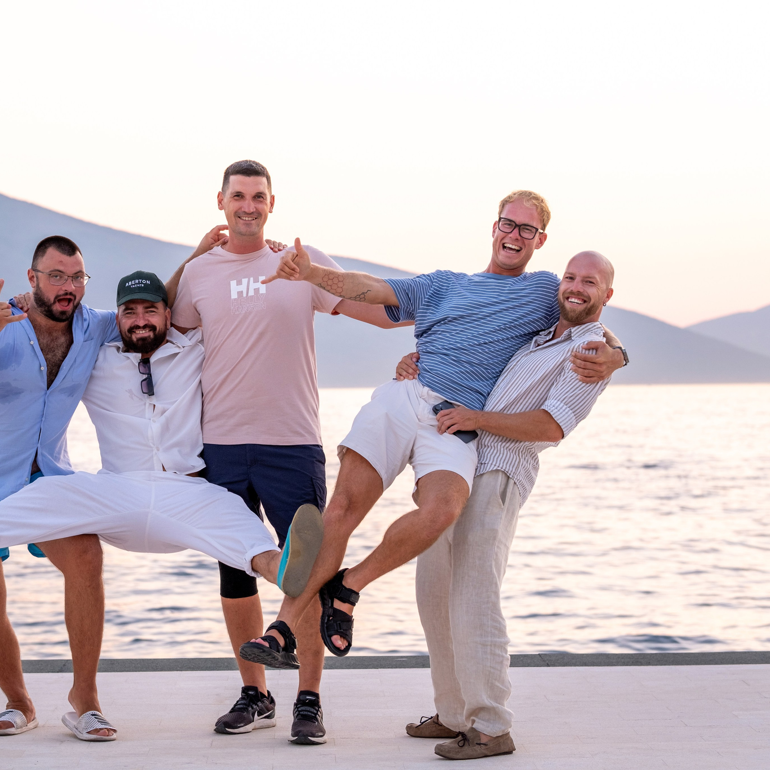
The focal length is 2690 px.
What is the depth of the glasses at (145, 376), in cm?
838.0
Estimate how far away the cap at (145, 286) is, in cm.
847.0
